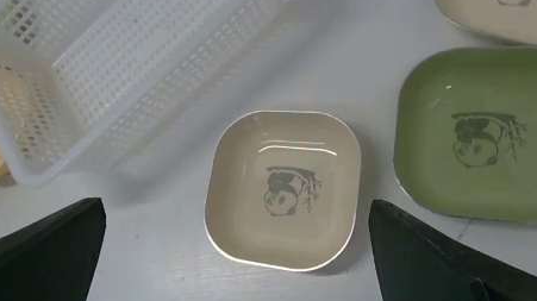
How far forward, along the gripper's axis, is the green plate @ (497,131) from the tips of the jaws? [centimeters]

Moving straight along its axis, the tool tip reaches the level of the green plate @ (497,131) after 18.8 cm.

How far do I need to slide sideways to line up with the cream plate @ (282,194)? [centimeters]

Lining my fingers up with the cream plate @ (282,194) takes a sideways move of 3.4 cm right.

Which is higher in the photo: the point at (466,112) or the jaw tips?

The point at (466,112) is higher in the photo.

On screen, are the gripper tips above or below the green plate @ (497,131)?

In the photo, the gripper tips are below the green plate @ (497,131).

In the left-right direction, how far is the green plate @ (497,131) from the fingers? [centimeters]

Laterally, the green plate @ (497,131) lies away from the gripper tips by 21.3 cm right.

